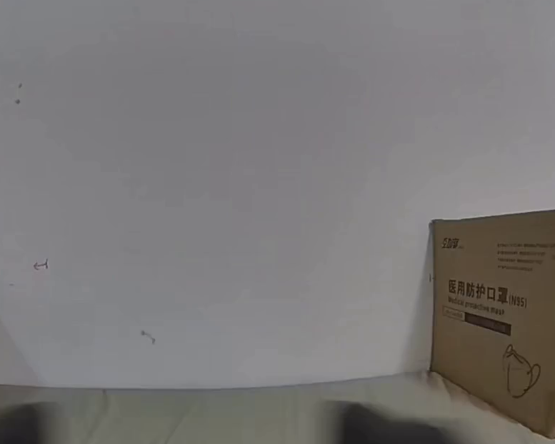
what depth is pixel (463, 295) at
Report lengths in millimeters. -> 1150 millimeters, roughly.
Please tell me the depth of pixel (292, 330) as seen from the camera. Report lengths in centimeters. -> It's 123.1 centimeters away.
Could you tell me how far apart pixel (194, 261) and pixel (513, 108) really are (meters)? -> Best guess: 1.366 meters.
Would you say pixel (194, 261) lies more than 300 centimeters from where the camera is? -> nope
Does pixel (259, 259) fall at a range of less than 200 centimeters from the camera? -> yep
